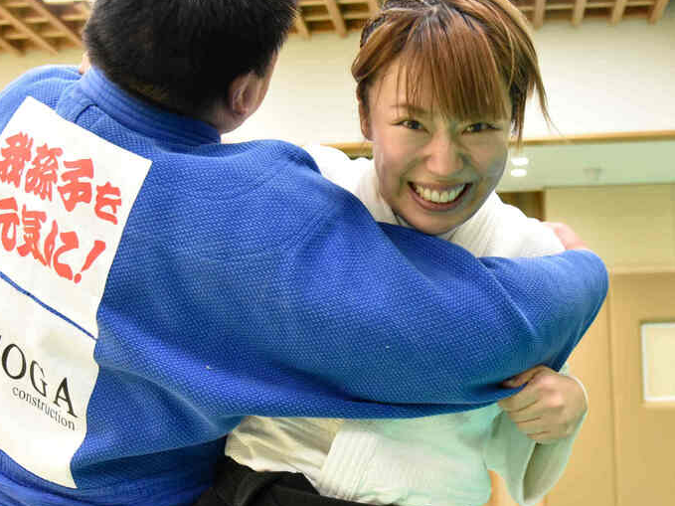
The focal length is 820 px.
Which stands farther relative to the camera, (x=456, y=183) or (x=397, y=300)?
(x=456, y=183)

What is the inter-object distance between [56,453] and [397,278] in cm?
40

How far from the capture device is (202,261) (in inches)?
29.3

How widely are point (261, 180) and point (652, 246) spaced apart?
470 cm

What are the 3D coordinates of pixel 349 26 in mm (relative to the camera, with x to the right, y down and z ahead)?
(56, -1067, 3826)

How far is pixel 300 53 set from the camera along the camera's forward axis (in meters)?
3.92

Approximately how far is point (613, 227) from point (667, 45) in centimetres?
158

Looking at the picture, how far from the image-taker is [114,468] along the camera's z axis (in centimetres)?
86

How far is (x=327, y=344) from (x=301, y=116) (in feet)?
10.8

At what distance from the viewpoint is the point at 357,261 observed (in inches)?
29.7

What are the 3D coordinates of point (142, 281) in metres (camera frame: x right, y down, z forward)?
(-0.18, 0.03, 0.77)

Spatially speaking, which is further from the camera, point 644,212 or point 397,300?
point 644,212

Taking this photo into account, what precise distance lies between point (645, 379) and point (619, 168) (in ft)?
3.96

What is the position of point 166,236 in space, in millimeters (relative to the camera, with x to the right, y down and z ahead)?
(-158, -16, 756)

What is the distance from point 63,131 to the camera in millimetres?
834

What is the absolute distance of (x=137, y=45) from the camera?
31.5 inches

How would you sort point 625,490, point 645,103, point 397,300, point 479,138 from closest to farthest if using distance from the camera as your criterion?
point 397,300 < point 479,138 < point 645,103 < point 625,490

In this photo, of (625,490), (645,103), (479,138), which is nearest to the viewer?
(479,138)

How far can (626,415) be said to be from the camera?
14.9 feet

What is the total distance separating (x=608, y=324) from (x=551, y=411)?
4.02 m

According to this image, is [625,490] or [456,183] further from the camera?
[625,490]

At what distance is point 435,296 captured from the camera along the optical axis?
2.47 feet

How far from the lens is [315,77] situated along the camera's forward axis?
12.8ft
